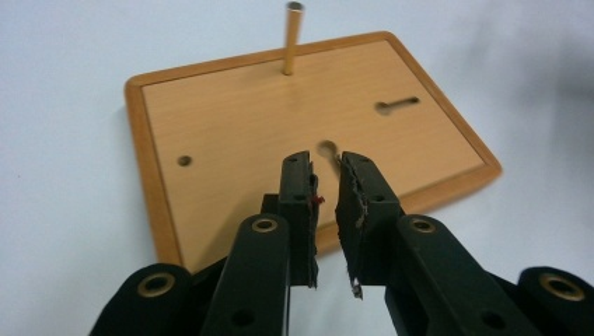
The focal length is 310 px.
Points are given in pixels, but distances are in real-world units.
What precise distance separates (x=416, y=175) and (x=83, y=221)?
162mm

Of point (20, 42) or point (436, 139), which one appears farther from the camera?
point (20, 42)

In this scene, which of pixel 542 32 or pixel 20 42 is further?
pixel 542 32

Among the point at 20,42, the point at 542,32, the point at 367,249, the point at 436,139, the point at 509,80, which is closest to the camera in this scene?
the point at 367,249

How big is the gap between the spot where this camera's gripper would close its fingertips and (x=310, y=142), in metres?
0.046

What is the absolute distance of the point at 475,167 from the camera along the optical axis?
0.516 feet

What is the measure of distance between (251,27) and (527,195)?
0.703ft

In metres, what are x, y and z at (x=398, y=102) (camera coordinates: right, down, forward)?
(0.058, -0.038, 0.174)

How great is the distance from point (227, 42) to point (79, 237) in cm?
15.2

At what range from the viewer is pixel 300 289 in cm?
13.8

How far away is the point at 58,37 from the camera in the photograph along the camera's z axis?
201mm

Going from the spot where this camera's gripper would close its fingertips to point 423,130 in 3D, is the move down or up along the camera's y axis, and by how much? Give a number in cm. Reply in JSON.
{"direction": "up", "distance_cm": 2.8}

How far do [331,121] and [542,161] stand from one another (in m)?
0.143

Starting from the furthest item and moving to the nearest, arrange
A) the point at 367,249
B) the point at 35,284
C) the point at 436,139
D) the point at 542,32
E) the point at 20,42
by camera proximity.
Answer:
the point at 542,32, the point at 20,42, the point at 436,139, the point at 35,284, the point at 367,249

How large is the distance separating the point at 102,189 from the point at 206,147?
2.26 inches

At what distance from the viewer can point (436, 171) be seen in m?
0.153

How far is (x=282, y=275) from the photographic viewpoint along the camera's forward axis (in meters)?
0.056

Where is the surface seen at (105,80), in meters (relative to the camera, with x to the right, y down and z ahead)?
(-0.118, -0.054, 0.186)

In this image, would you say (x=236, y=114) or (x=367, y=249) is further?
(x=236, y=114)

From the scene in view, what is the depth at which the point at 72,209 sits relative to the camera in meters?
0.145

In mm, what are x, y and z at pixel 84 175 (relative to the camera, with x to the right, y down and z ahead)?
(-108, 4, 154)

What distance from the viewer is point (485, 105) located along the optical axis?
21.2 cm

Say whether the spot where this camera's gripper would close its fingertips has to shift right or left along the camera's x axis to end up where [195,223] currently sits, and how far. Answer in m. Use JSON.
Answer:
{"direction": "left", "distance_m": 0.053}

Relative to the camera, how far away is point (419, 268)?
0.197ft

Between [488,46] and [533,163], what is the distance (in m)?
0.113

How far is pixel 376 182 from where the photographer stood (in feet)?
0.275

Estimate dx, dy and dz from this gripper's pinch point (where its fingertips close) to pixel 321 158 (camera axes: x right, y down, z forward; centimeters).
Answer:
(0.2, -1.2, 3.3)
